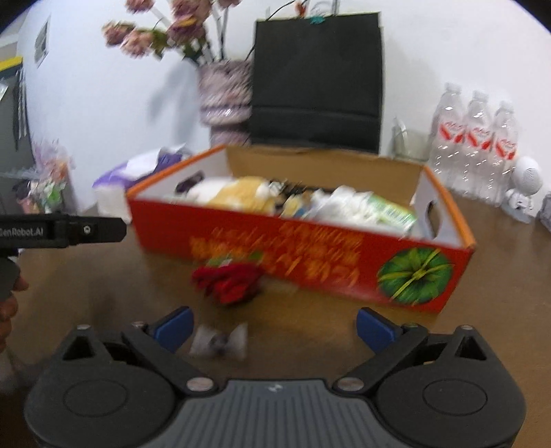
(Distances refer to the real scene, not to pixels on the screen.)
Measured point to point, pixel [211, 86] and pixel [117, 189] are 308 mm apart.
The range from the camera to pixel [194, 43] is 418 mm.
Judging by eye, pixel [189, 346] is 172 mm from the camera.
The image puts pixel [117, 189] at a depth of 306 mm.
The distance from pixel [194, 43] to pixel [340, 107] is 369 mm.
From the lens, pixel [211, 86] is about 450 mm away.
